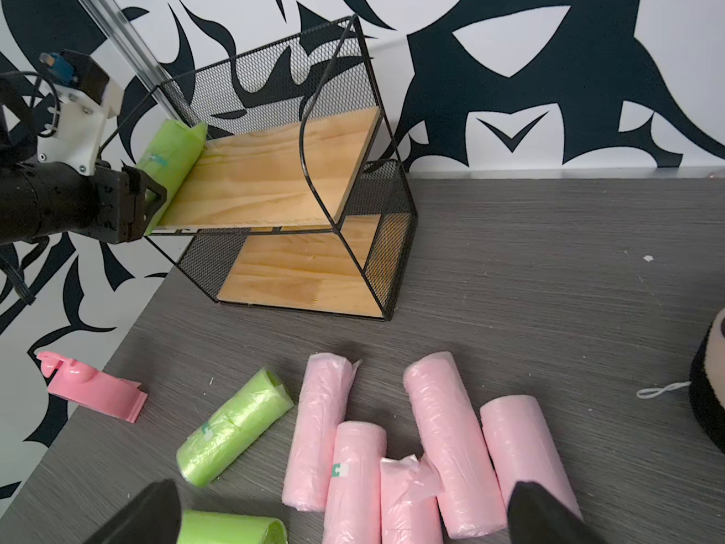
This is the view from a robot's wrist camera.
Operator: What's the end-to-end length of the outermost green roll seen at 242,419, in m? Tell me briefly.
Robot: Looks like 0.139 metres.
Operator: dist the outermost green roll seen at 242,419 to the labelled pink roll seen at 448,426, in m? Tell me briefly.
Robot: About 0.223 metres apart.
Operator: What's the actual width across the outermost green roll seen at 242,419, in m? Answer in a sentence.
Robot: I'd say 0.051 metres.
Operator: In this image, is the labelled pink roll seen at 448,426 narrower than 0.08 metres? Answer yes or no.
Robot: Yes
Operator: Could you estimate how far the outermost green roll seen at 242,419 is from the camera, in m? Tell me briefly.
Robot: About 0.409 metres from the camera.
